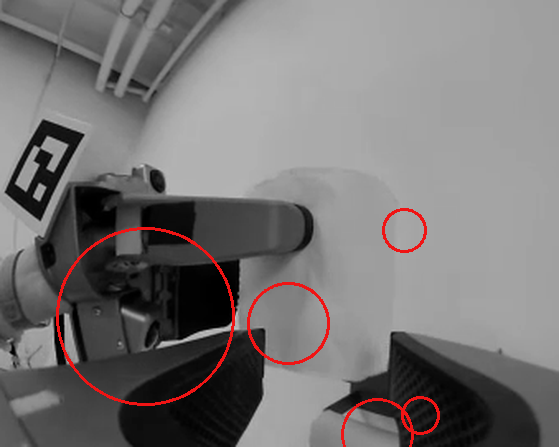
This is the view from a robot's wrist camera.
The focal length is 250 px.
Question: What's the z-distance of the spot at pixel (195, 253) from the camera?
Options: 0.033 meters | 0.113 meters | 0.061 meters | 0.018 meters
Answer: 0.113 meters

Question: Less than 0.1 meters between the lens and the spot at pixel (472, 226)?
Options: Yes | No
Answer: No

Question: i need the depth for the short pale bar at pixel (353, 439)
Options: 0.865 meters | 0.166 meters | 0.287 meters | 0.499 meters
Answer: 0.166 meters

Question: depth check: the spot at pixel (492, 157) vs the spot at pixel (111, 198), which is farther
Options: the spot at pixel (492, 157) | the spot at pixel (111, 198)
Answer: the spot at pixel (492, 157)

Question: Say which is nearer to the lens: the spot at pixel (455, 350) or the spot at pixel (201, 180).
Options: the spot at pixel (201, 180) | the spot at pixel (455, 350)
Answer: the spot at pixel (455, 350)

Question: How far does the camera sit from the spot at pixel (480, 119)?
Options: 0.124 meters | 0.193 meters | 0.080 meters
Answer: 0.193 meters

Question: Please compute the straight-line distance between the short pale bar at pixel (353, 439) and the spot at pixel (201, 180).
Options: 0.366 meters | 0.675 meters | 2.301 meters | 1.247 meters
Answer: 0.675 meters

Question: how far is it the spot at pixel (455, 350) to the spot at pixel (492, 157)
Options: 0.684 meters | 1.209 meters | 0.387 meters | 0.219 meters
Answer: 0.219 meters

